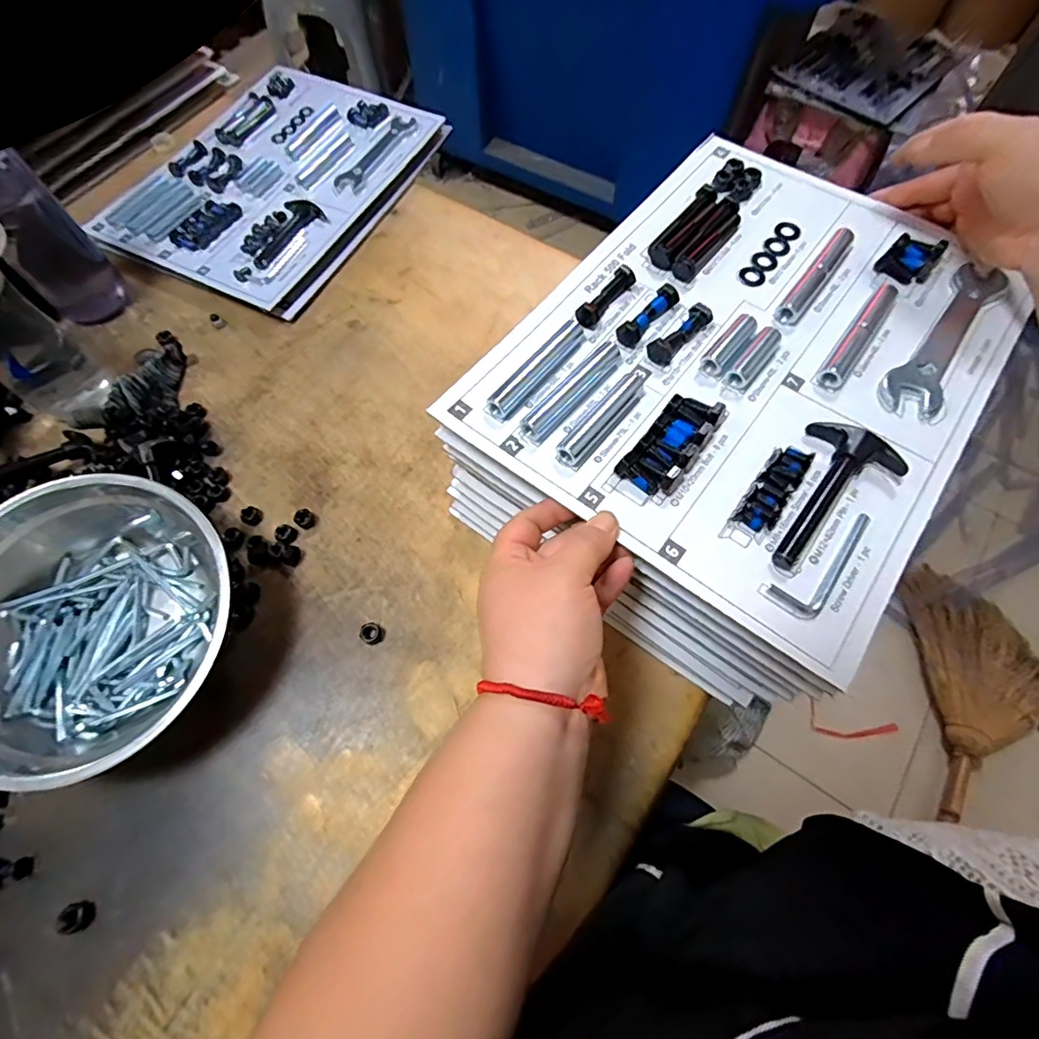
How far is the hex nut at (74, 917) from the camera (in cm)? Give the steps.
Edge pixels: (57, 917), (96, 917)
Actual span ≈ 2.6 cm
Apparent span = 96 - 57 = 39 px
Focal length ≈ 520 px
Depth = focal length · actual span / apparent span = 520 · 2.6 / 39 = 34.7 cm
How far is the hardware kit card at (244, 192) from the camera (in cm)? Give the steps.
Edge pixels: (85, 229), (449, 126)
Actual span ≈ 46.8 cm
Apparent span = √((449 - 85)² + (229 - 126)²) = 378 px
Depth = focal length · actual span / apparent span = 520 · 46.8 / 378 = 64.4 cm
